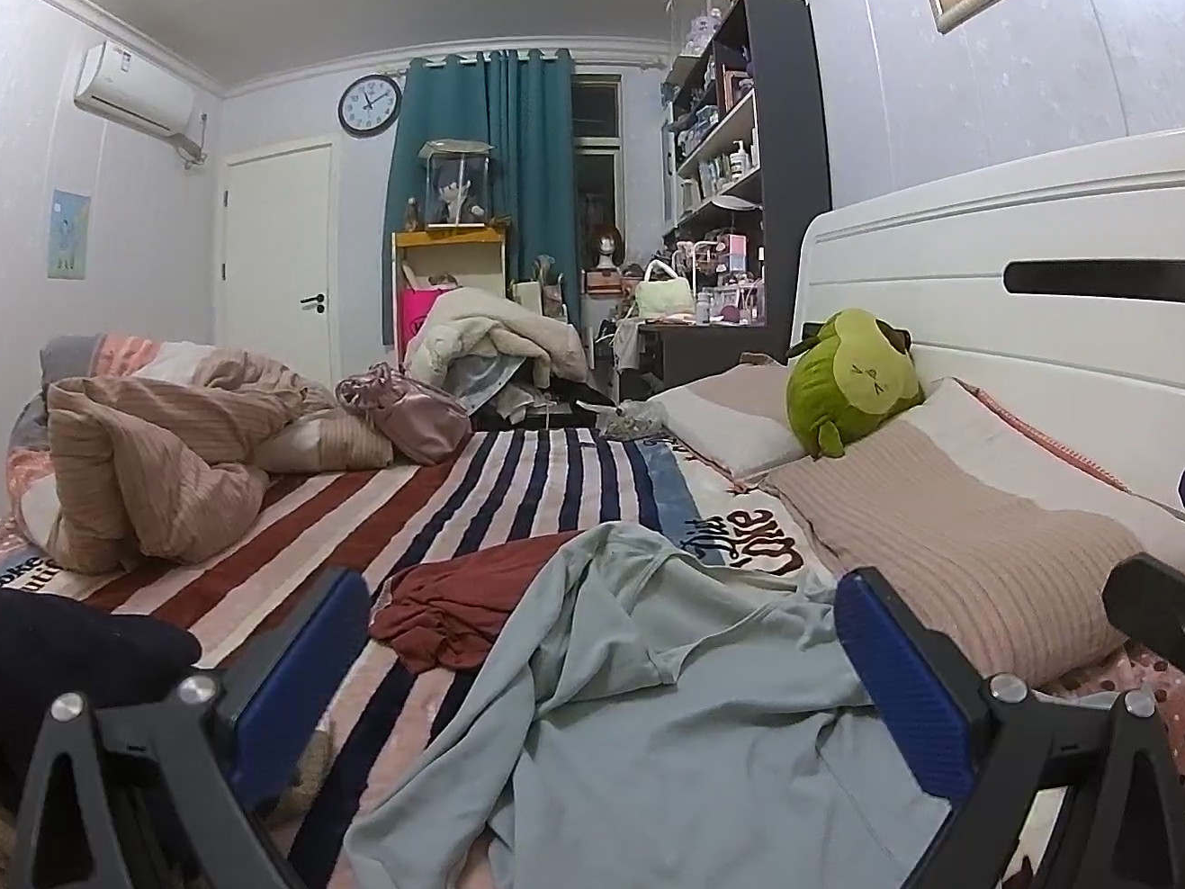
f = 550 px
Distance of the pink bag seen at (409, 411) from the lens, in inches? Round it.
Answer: 45 in
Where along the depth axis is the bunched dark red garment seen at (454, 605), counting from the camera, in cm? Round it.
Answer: 52 cm
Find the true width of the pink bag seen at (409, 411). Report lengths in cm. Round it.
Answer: 15 cm
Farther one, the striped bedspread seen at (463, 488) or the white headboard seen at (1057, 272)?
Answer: The striped bedspread
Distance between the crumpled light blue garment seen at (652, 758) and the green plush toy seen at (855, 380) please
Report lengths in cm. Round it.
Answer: 74 cm
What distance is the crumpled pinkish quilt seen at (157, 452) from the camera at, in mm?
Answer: 562 mm
